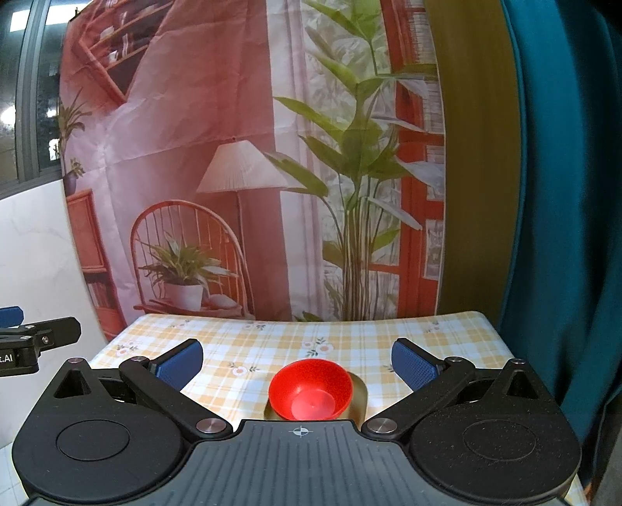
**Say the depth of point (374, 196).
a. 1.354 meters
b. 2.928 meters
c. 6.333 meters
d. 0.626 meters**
d

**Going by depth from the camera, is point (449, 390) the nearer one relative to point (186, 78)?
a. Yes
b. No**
a

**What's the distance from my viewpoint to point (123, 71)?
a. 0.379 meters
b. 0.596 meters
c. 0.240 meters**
b

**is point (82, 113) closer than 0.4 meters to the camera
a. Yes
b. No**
b

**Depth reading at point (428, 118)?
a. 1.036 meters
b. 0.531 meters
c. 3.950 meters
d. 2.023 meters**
b

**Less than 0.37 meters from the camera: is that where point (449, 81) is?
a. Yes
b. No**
b

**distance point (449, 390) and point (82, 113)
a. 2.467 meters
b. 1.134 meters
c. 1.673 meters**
b

